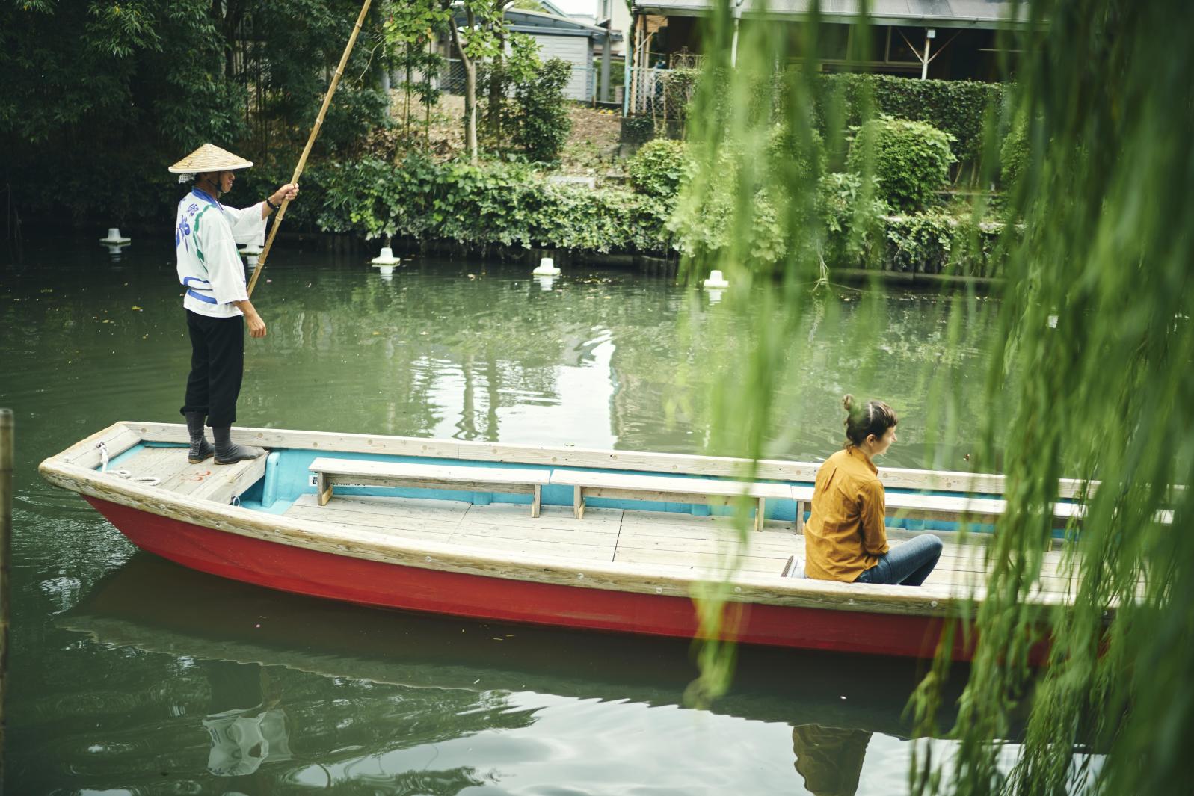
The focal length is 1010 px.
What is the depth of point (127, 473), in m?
5.191
